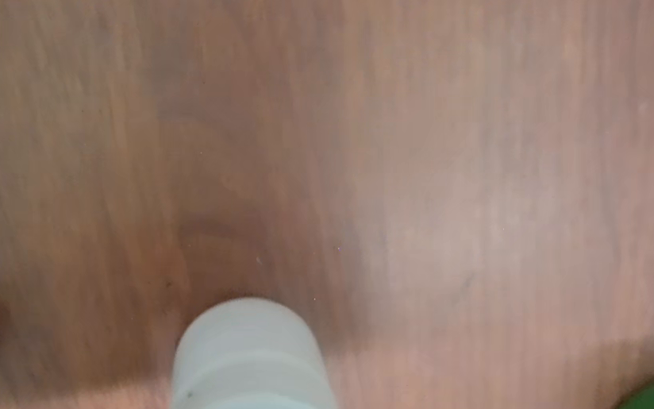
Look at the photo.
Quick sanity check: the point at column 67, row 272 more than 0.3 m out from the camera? No
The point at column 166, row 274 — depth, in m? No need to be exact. 0.11 m
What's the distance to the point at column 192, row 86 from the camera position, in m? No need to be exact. 0.10 m
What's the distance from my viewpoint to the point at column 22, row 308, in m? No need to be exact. 0.10 m
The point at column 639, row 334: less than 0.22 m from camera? Yes
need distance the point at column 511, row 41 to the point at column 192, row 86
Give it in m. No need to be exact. 0.06 m
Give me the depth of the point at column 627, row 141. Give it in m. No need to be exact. 0.12 m
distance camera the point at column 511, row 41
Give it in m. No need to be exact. 0.11 m
